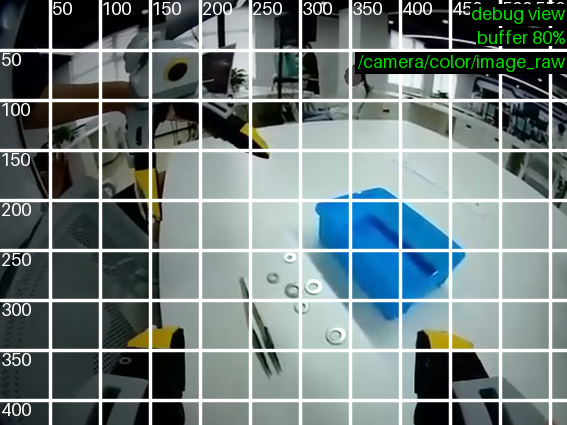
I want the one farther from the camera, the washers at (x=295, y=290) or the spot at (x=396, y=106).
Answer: The spot at (x=396, y=106)
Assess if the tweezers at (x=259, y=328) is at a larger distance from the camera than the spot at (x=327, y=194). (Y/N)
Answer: N
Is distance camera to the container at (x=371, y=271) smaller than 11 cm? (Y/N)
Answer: N
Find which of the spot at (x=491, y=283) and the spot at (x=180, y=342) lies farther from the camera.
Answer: The spot at (x=491, y=283)
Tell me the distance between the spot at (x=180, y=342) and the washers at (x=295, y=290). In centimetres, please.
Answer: About 16.9 cm
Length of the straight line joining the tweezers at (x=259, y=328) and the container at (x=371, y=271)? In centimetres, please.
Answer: About 12.8 cm
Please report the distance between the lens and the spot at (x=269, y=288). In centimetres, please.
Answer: About 25.1 cm
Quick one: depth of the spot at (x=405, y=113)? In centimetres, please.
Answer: About 267.8 cm
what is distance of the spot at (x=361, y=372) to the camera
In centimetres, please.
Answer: About 16.2 cm
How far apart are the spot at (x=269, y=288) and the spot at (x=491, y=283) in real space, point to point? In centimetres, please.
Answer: About 31.9 cm
